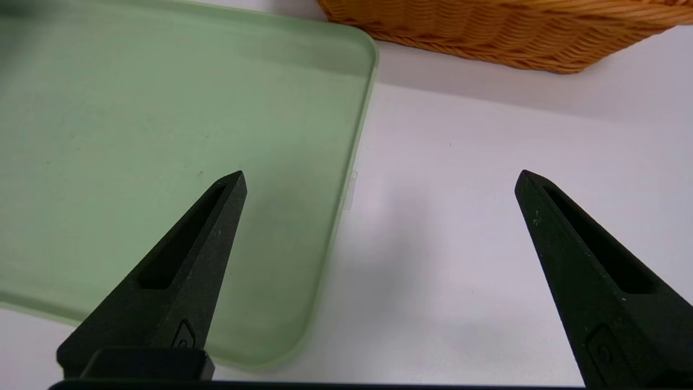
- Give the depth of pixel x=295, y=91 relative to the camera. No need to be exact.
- 283 millimetres
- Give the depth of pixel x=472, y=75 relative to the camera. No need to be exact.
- 290 millimetres
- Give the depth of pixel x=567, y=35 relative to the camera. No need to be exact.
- 239 millimetres
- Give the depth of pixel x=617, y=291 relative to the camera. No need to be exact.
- 71 millimetres
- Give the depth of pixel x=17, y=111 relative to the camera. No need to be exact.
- 280 millimetres
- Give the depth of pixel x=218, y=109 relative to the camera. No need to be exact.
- 278 millimetres
